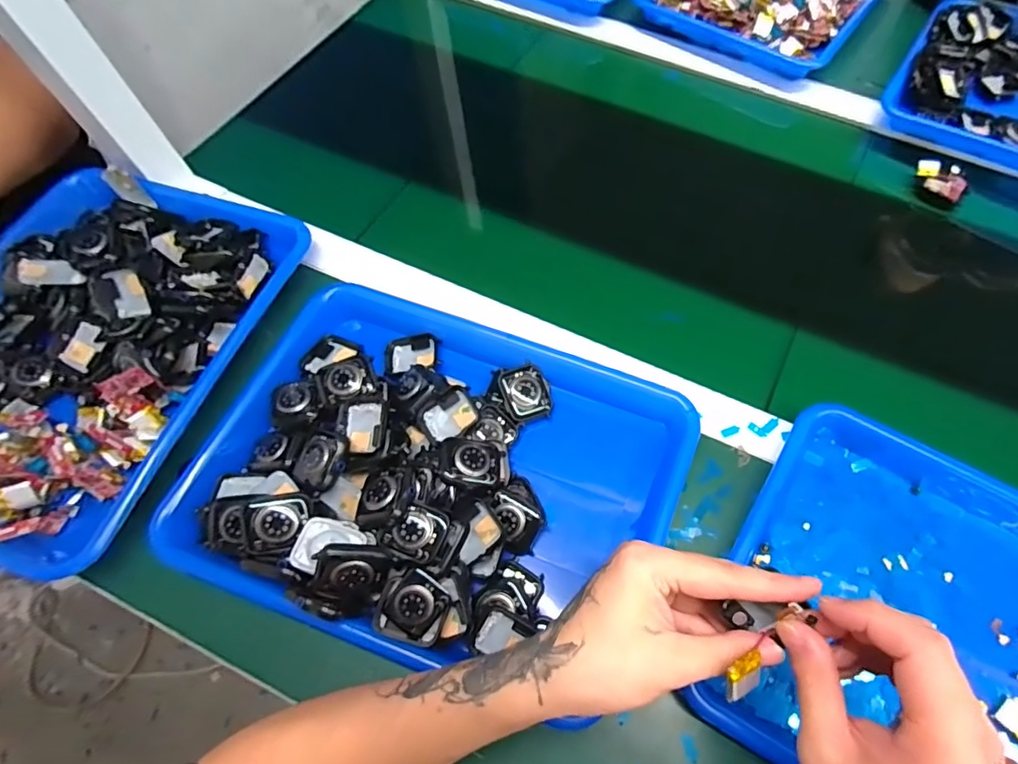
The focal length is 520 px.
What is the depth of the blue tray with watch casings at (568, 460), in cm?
37.9
